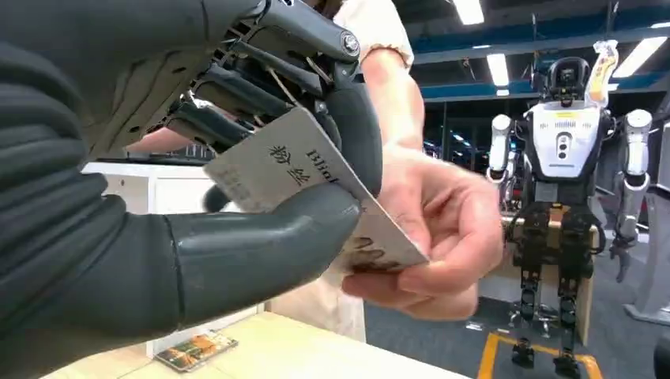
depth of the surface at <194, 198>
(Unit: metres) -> About 0.460 metres.
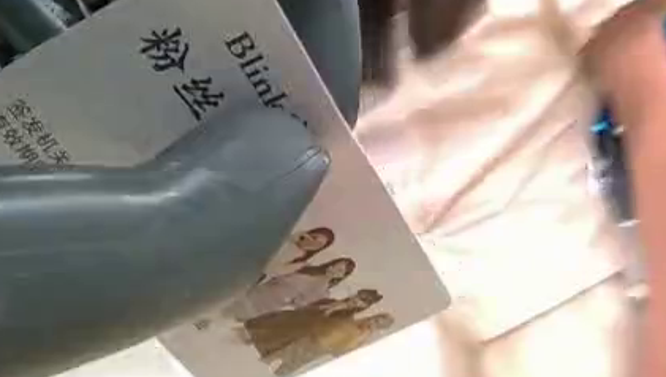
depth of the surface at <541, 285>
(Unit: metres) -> About 0.517 metres.
